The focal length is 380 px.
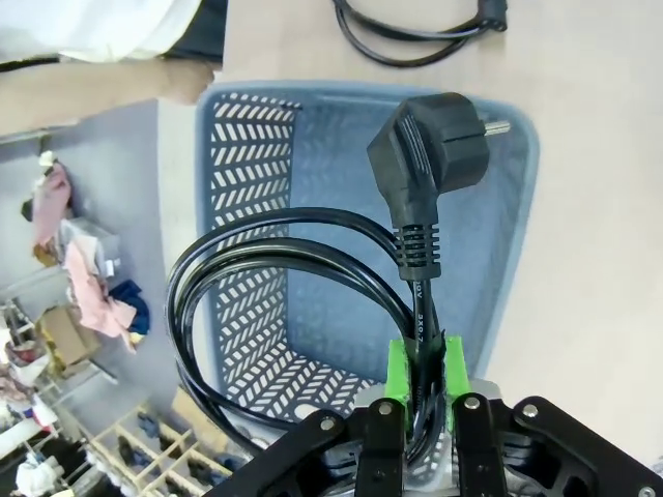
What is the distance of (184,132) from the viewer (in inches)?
61.46

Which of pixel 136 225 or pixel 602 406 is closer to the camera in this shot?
pixel 602 406

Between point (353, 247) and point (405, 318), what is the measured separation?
0.733 feet

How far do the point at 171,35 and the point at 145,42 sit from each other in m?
0.034

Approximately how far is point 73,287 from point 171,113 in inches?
51.43

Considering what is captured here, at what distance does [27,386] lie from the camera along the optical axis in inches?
71.15

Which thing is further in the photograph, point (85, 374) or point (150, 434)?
point (85, 374)

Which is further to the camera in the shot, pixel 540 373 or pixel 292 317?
pixel 292 317

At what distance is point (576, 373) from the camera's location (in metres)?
0.305

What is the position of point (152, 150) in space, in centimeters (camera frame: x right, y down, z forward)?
(-91.8, -53.0, 171.6)

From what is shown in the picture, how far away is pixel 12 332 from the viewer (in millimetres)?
1880

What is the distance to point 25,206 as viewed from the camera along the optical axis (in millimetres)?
2394

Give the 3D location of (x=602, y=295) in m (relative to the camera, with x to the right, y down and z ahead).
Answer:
(0.243, 0.037, 0.276)

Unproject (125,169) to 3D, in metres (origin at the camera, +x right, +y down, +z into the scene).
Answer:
(-1.164, -0.480, 1.856)

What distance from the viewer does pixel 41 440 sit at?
12.091 ft

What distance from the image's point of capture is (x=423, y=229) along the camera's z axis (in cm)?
12.1

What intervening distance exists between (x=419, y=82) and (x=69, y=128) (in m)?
2.666

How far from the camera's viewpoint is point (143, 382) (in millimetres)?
2503

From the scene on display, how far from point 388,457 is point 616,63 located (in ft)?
1.072

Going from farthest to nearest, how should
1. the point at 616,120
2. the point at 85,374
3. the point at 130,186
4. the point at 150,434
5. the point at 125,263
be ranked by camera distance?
the point at 85,374 > the point at 150,434 > the point at 125,263 > the point at 130,186 > the point at 616,120

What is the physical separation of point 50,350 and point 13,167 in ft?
5.242

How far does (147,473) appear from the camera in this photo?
6.926ft

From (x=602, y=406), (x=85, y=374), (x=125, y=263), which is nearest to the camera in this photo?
(x=602, y=406)
